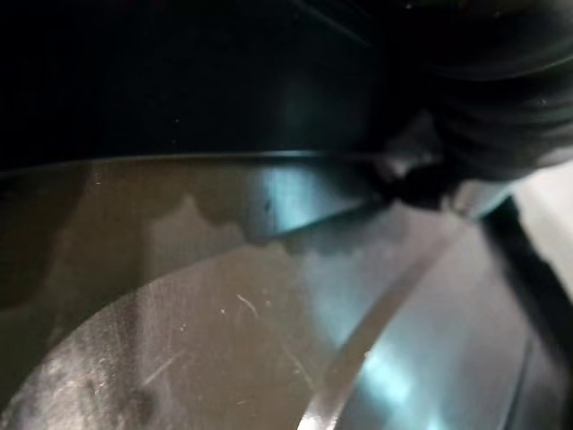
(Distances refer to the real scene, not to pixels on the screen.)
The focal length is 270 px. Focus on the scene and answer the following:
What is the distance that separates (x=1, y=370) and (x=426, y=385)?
109 mm

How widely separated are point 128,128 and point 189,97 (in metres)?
0.016

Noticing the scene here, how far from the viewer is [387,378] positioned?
8.3 cm

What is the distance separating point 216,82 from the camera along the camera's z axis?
67mm

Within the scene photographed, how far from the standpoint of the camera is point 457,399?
3.93 inches

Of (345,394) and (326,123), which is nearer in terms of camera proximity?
(345,394)

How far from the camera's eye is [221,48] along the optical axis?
0.217 ft

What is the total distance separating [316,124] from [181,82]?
0.045m

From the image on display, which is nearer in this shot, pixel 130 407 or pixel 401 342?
pixel 130 407

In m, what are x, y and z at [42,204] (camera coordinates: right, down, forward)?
(-0.046, -0.004, 0.050)

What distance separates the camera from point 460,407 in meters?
0.099

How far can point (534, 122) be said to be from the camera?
6.6 cm

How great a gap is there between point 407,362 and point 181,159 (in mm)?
94

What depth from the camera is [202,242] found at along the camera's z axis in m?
0.065

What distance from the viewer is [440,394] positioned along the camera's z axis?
9.5 cm

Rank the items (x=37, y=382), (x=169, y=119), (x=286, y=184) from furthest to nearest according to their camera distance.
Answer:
1. (x=286, y=184)
2. (x=169, y=119)
3. (x=37, y=382)

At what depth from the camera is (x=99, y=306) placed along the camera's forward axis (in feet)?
0.165

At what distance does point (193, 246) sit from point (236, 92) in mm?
41

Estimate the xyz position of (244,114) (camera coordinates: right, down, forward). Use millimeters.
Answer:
(-13, -30, 74)

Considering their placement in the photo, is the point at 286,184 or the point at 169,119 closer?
the point at 169,119

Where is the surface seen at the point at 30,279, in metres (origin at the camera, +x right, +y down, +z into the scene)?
(-0.045, 0.009, 0.046)

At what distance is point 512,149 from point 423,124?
4.4cm

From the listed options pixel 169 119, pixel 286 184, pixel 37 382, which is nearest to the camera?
pixel 37 382
